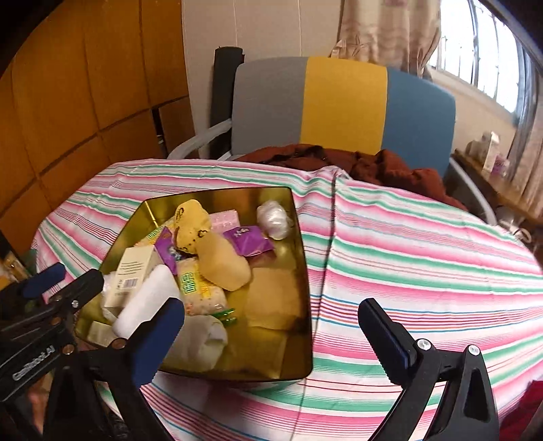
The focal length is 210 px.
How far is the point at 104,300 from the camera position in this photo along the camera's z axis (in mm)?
200

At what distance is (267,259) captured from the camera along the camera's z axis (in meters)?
0.289

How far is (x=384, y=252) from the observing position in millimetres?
293

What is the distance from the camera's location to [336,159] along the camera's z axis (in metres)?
0.755

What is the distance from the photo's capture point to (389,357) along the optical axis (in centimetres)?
6.3

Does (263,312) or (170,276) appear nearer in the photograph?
(263,312)

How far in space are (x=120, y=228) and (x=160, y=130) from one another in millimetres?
1001

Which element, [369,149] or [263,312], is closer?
[263,312]

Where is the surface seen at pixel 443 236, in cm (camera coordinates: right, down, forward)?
(34.9, -0.2, 31.4)

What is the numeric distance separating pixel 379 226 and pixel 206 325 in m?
0.314

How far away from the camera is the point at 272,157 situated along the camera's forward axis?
65.6 cm

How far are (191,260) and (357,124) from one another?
86.5cm

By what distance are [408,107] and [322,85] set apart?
0.397 metres

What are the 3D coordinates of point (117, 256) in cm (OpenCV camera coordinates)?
(-23.3, 3.0, 25.6)

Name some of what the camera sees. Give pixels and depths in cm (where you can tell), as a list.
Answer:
- cream barcode box [131, 278]: 20.0 cm
- white bar [146, 302]: 17.2 cm
- gold metal tin [302, 271]

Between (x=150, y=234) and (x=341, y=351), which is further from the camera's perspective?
(x=150, y=234)

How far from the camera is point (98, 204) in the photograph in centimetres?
44.5

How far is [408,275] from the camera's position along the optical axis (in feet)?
0.853
